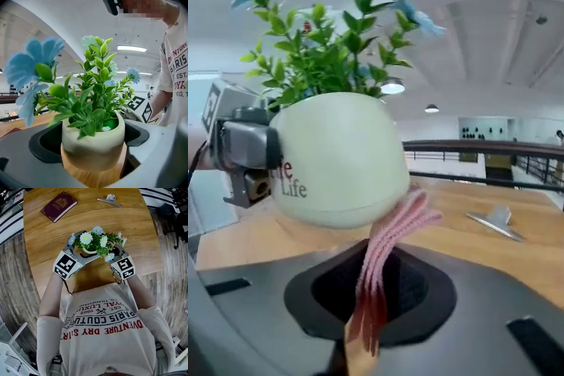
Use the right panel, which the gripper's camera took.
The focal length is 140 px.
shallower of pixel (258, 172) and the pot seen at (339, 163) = pot seen at (339, 163)
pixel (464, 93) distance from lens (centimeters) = 388.4
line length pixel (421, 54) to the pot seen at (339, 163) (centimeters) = 461.9
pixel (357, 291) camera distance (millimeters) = 90
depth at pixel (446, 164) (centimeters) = 549.7
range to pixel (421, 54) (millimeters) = 2718
